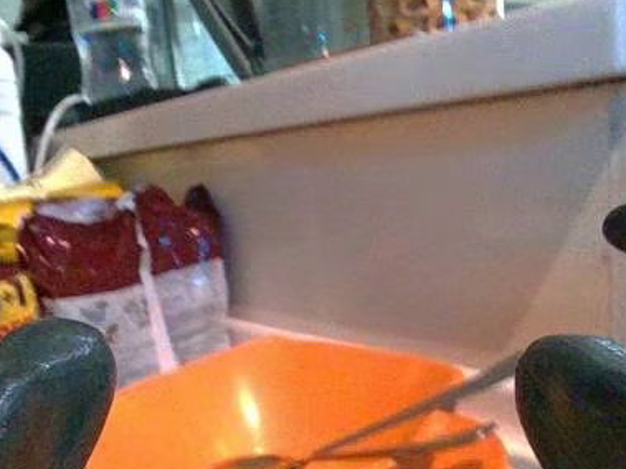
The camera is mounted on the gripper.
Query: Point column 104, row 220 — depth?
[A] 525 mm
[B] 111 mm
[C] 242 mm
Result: A
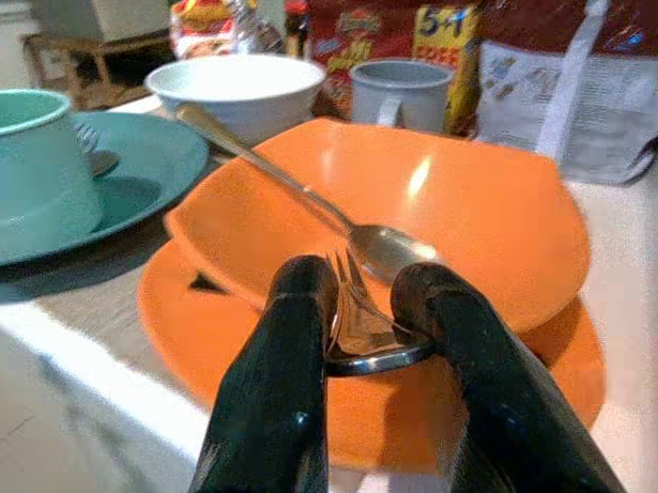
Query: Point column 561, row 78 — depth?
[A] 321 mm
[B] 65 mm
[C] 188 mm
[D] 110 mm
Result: A
